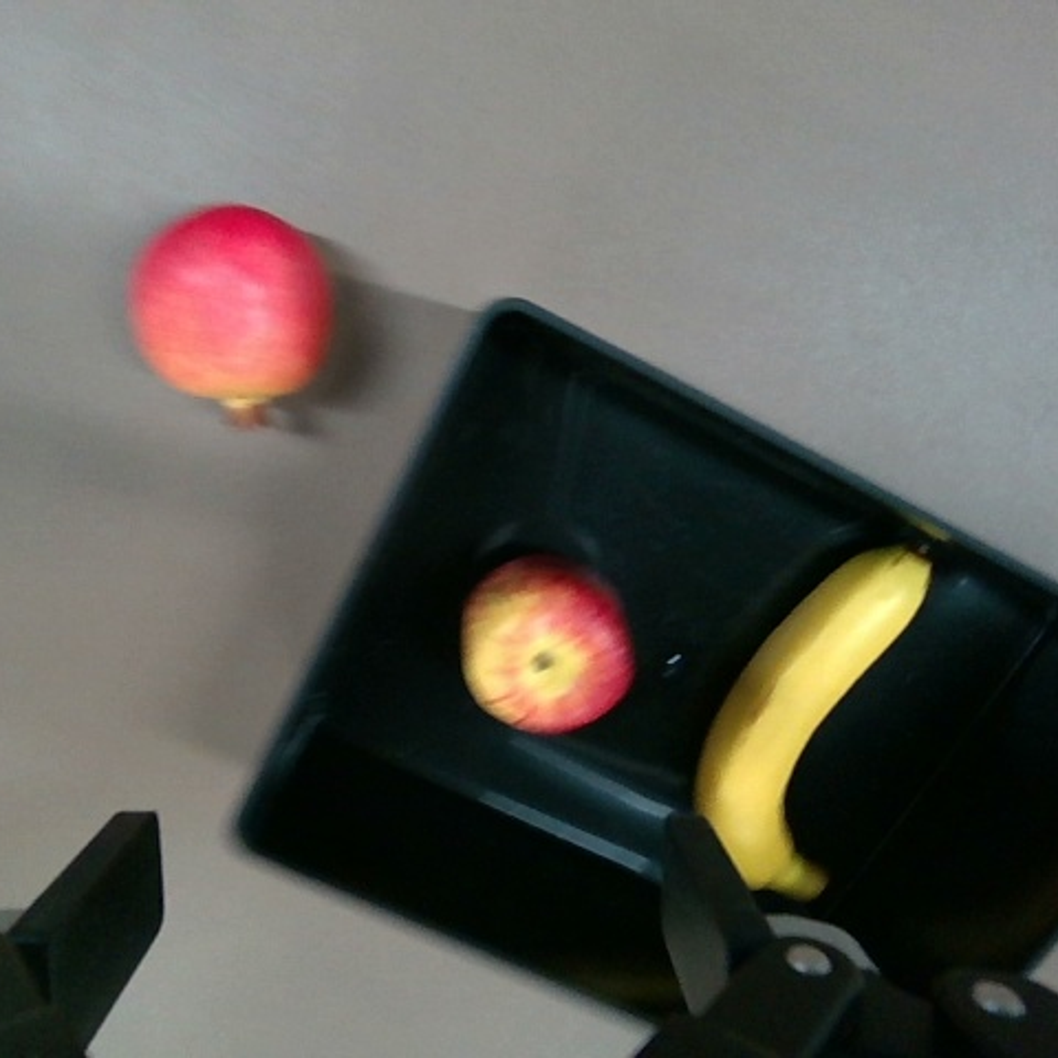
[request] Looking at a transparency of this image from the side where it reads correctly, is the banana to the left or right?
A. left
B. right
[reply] B
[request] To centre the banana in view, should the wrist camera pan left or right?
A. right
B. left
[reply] A
